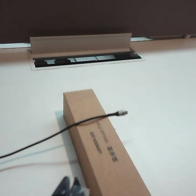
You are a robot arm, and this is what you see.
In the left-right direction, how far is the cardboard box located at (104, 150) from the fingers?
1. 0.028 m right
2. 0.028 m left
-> 1. 0.028 m right
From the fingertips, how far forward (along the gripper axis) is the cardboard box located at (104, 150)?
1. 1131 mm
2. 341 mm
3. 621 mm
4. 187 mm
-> 4. 187 mm
